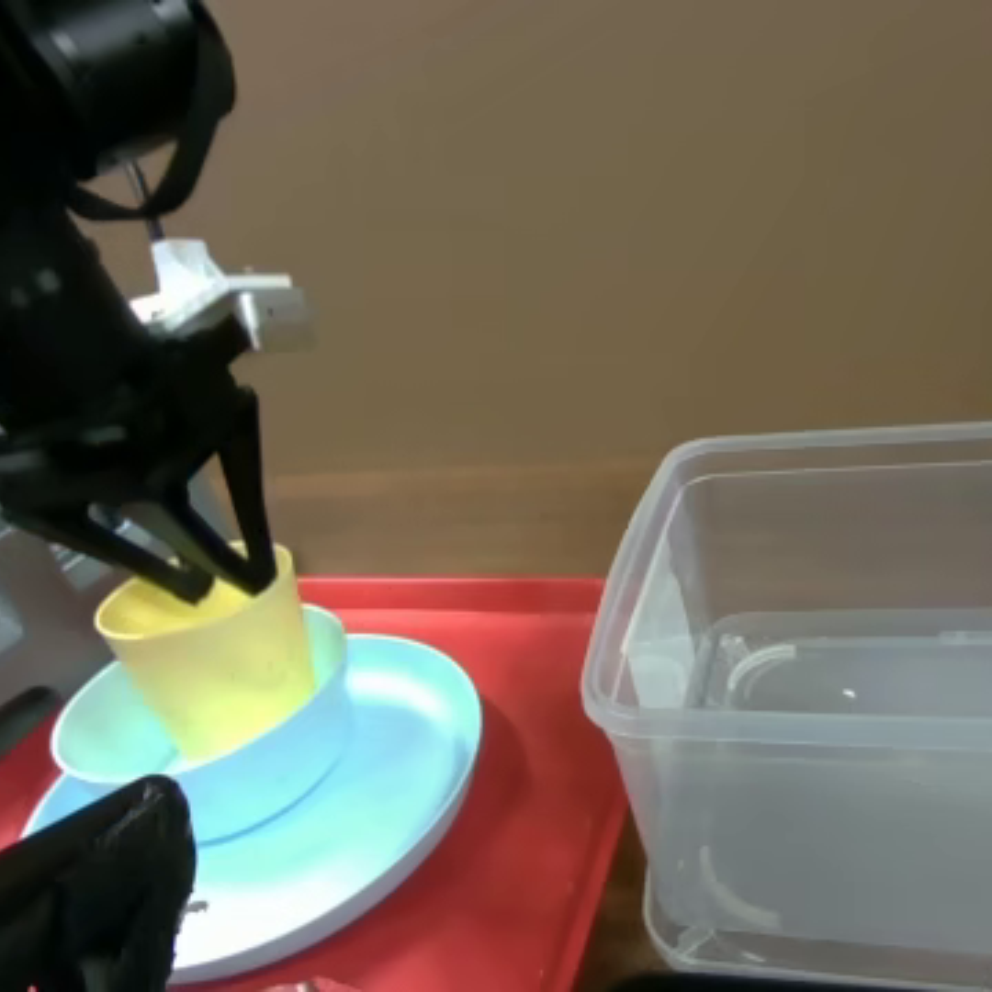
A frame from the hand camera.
Compute the displacement from the fingertips to the red tray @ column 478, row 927 in the end-effector frame.
[A] 5 cm right / 19 cm down / 14 cm forward
[B] 5 cm left / 19 cm down / 14 cm forward
[C] 5 cm right / 19 cm up / 14 cm forward
[D] 5 cm left / 19 cm up / 14 cm forward
Answer: B
my fingertips and the yellow cup, less than 12 cm apart?
[A] No
[B] Yes
Answer: A
